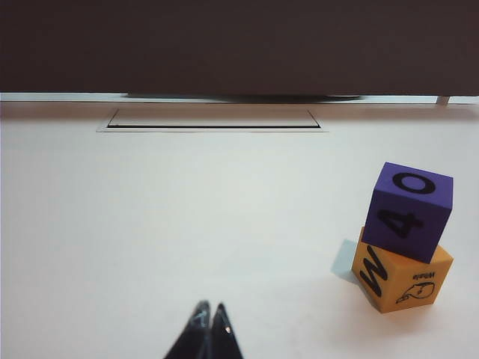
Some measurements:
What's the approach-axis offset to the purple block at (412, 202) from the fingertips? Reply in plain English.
To be level with the purple block at (412, 202), the gripper must still advance 0.140 m.
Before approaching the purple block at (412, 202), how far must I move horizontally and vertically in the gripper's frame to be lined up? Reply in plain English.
The in-plane displacement from the gripper axis to the purple block at (412, 202) amounts to 0.125 m right and 0.051 m down.
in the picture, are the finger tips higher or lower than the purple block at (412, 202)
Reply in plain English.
In the picture, the finger tips appear lower than the purple block at (412, 202).
